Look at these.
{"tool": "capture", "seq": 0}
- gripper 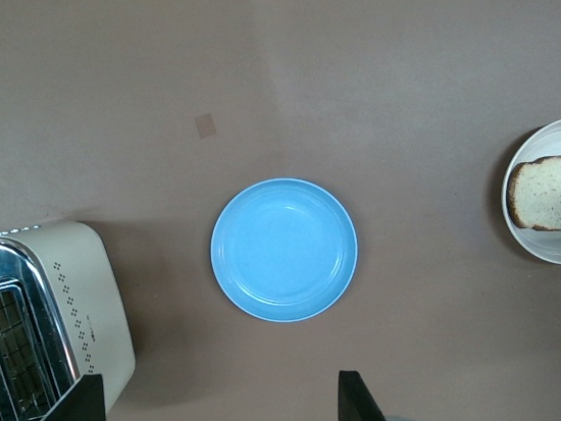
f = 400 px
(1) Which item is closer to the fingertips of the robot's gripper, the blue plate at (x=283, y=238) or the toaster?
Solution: the toaster
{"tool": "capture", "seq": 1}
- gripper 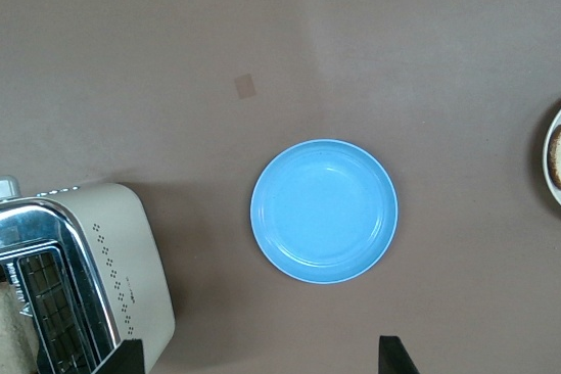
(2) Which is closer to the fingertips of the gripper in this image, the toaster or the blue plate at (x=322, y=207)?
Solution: the toaster
